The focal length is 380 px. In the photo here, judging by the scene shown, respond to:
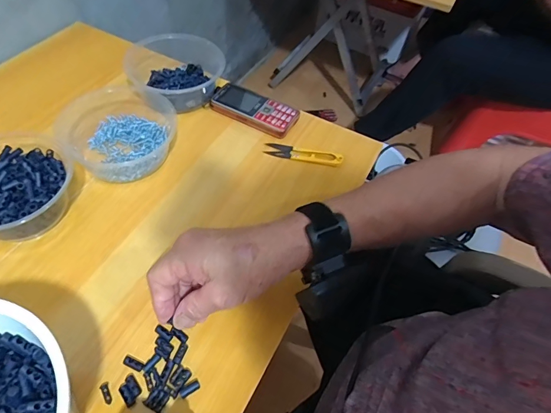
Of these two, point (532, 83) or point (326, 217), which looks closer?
point (326, 217)

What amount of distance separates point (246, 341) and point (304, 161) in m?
0.26

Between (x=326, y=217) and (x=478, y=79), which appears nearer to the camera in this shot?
(x=326, y=217)

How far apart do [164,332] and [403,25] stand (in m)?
1.65

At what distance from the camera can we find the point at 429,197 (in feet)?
1.12

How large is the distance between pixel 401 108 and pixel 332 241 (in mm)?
825

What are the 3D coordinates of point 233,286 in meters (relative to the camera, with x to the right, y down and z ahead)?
(-0.035, 0.065, 0.304)

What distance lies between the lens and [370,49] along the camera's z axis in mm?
1527

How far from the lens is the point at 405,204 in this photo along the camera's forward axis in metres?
0.34

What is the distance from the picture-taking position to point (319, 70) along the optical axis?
62.50 inches

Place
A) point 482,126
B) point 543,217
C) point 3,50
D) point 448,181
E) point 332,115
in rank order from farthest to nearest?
1. point 332,115
2. point 482,126
3. point 3,50
4. point 448,181
5. point 543,217

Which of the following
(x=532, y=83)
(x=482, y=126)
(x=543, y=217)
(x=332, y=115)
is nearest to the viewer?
(x=543, y=217)

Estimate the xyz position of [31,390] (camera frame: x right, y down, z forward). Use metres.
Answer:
(-0.177, 0.134, 0.260)

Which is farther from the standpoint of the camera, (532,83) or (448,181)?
(532,83)

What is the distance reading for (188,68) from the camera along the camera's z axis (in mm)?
605

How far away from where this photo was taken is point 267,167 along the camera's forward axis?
50.9cm

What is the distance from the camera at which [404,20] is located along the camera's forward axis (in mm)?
1592

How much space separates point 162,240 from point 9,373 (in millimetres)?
195

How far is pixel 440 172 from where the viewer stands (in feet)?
1.13

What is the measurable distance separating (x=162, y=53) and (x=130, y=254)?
1.286ft

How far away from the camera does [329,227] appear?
32.2 centimetres

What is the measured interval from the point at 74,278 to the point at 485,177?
0.40 m

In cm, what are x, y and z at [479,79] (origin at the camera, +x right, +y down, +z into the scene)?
(48.5, -30.4, 95.0)
